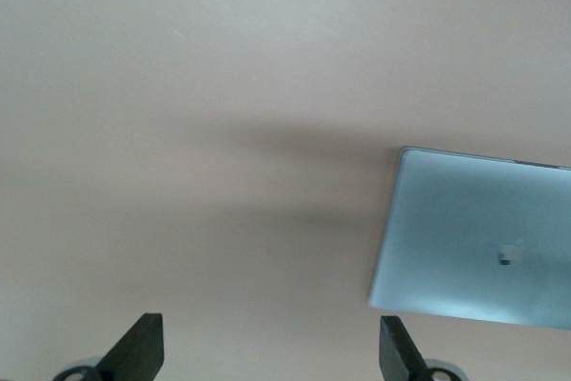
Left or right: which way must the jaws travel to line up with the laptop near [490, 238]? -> right
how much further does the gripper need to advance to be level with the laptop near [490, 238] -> 10.7 inches
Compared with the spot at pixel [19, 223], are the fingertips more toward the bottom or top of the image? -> bottom
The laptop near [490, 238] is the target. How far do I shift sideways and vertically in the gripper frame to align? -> right: 9.5 inches, then down: 1.1 inches
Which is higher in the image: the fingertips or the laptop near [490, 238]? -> the laptop near [490, 238]
